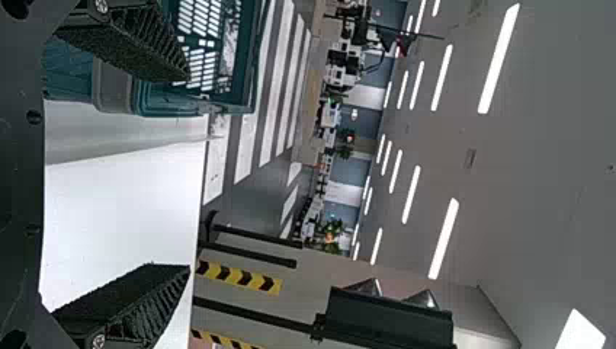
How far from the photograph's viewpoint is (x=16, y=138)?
124mm

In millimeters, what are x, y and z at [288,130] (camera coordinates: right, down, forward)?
(-370, -804, 5921)

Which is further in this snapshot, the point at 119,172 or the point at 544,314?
the point at 544,314

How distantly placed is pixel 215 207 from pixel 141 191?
2.559 meters

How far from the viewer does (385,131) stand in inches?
438.28

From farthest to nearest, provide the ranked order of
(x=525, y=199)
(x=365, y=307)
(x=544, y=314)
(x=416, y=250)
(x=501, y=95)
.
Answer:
(x=416, y=250), (x=501, y=95), (x=525, y=199), (x=544, y=314), (x=365, y=307)

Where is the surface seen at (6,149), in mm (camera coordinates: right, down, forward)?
(-118, -9, 123)

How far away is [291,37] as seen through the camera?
14.867 feet

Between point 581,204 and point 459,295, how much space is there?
4.348 feet

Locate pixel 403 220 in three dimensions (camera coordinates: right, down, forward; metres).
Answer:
(2.079, 1.036, 6.896)

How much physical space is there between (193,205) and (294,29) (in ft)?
14.660

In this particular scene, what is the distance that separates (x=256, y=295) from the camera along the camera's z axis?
2638 millimetres

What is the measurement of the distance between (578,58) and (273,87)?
124.11 inches

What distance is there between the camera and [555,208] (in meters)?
2.330

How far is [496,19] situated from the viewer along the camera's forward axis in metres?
4.189

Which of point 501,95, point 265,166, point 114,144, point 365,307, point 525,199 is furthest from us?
point 265,166

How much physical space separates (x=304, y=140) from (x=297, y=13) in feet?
10.636

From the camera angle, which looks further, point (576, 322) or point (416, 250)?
point (416, 250)

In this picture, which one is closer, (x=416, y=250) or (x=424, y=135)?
(x=416, y=250)

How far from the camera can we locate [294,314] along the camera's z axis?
8.580 feet

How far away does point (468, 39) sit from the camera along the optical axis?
507.9 centimetres

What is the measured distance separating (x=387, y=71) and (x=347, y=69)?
2.582 m

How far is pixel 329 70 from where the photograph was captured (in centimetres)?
899.3
